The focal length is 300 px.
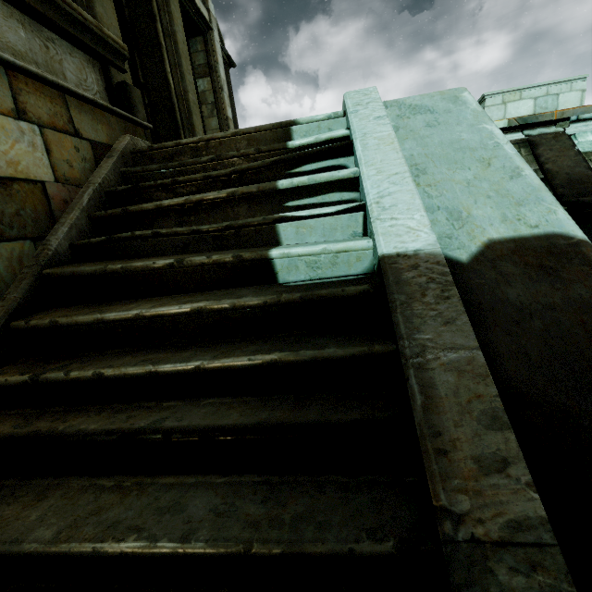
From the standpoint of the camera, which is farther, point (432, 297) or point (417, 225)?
point (417, 225)

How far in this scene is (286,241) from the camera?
7.12 ft

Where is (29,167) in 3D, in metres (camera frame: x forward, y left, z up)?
(2.27, 2.04, 0.98)

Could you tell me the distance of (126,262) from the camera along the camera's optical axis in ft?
7.01

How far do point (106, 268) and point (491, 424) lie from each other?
2352 millimetres

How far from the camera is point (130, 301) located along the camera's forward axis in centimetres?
209

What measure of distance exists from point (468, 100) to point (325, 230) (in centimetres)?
193

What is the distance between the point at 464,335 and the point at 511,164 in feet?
5.07

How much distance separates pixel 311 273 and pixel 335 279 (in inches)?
7.1

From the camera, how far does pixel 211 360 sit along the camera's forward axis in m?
1.54

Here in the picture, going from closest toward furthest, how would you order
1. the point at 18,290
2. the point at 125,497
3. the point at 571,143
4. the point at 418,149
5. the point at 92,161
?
the point at 125,497
the point at 18,290
the point at 418,149
the point at 92,161
the point at 571,143

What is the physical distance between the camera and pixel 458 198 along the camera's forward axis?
1966 millimetres

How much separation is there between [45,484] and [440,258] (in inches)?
90.3

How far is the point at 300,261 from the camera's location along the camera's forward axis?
195cm

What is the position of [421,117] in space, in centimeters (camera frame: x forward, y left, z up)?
(262, -111, 158)

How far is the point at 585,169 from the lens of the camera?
201 inches

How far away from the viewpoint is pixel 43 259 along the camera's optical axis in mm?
2193

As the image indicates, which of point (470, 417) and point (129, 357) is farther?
point (129, 357)

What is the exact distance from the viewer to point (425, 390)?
1.18 m

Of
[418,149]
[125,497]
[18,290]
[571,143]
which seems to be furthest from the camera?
[571,143]

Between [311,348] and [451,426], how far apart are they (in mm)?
679

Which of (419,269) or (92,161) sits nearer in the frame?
(419,269)

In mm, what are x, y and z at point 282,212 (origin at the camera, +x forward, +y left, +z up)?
(2398, 109, 678)
